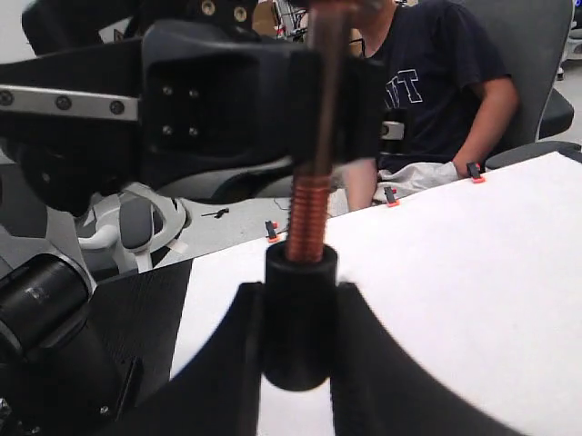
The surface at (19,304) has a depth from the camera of 37.7 cm.
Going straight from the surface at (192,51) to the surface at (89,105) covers 3.8 cm.
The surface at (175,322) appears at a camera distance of 57.3 cm.
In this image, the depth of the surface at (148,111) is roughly 13.6 cm.
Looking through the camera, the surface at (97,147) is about 14.3 cm away.
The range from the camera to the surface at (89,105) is 13.8 cm.
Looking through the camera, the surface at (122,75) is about 14.3 cm away.
